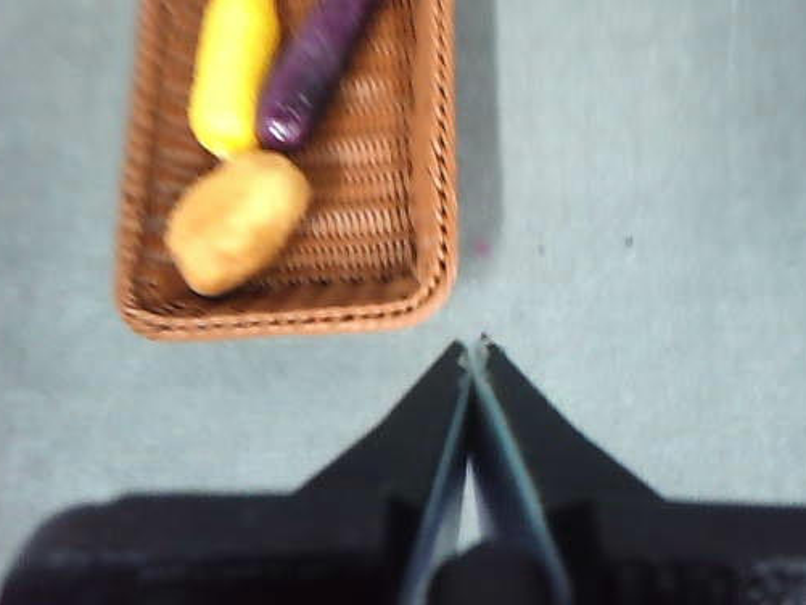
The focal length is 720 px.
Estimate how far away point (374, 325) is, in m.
0.380
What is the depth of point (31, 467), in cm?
45.2
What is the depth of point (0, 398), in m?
0.465
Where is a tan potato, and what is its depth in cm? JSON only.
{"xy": [238, 221], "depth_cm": 39.6}
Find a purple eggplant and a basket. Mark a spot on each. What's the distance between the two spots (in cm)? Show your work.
Purple eggplant: pixel (320, 44), depth ~ 43.7 cm
Basket: pixel (422, 74), depth ~ 43.5 cm
Difference in the image plane ~ 6.4 cm
Depth difference = 43.7 - 43.5 = 0.2 cm
Distance = sqrt(difference in the image plane**2 + depth difference**2) = sqrt(6.4**2 + 0.2**2) = 6.4 cm
